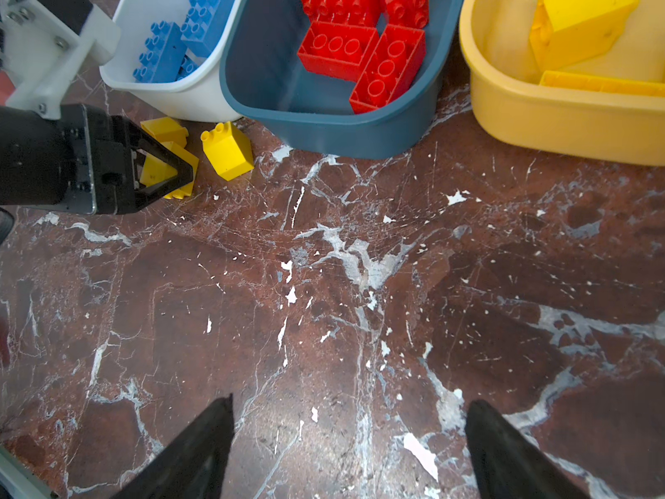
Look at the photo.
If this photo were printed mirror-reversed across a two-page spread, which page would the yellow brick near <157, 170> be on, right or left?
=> right
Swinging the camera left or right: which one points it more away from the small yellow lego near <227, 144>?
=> right
